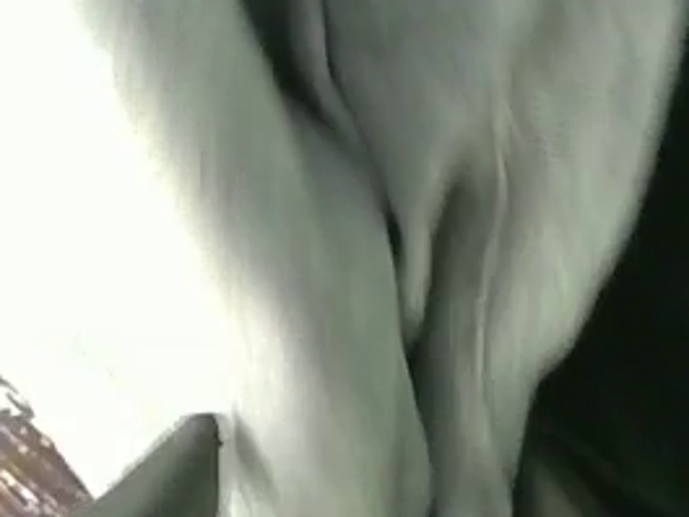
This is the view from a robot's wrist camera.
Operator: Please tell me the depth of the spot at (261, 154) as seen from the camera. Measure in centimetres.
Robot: approx. 11.7 centimetres
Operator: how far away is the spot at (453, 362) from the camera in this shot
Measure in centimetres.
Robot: approx. 12.5 centimetres
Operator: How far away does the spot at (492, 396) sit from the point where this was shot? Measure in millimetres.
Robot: approx. 125 millimetres
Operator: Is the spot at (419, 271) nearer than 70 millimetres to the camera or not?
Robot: no
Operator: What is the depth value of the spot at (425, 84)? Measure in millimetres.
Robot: approx. 116 millimetres
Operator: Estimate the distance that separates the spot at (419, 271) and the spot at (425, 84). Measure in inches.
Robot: approx. 0.9 inches
